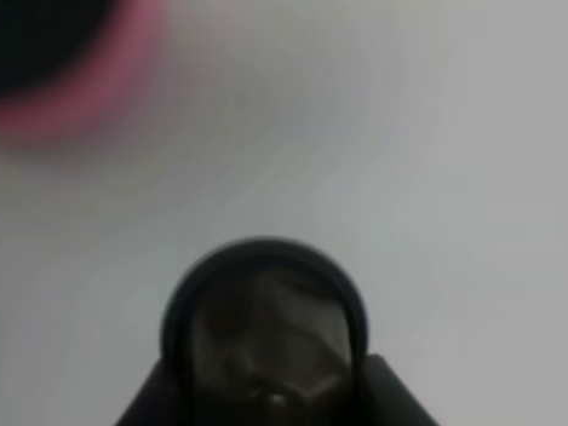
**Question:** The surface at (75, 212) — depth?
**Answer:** 9.1 inches.

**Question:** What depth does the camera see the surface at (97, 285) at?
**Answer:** 9.2 inches.

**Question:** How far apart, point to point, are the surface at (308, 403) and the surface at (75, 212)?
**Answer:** 6.1 inches.

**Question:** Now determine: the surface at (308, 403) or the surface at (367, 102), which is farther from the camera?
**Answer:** The surface at (367, 102).

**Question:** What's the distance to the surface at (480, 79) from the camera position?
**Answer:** 9.3 inches.

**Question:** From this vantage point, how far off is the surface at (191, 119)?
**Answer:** 9.1 inches.

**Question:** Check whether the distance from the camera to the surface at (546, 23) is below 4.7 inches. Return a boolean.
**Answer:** False

